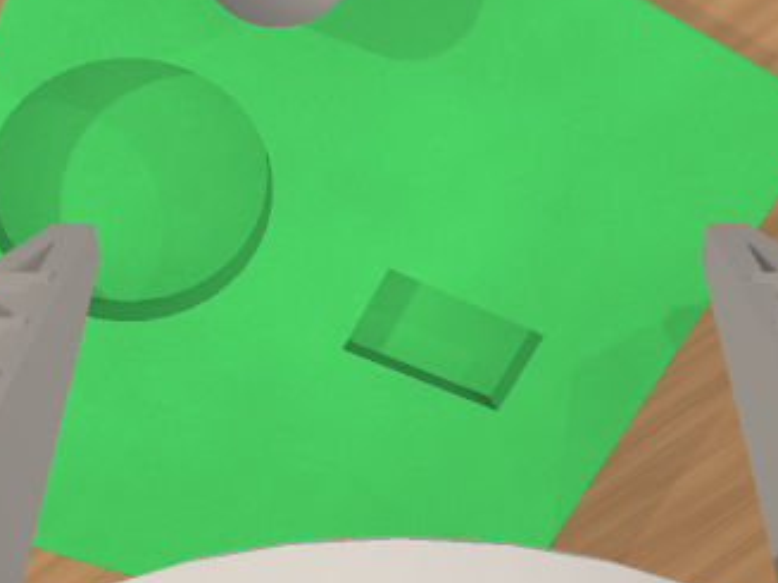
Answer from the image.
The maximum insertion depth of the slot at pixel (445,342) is 5 mm.
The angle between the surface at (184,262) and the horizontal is 0°.
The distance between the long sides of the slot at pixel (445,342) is 17 mm.
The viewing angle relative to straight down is 28°.
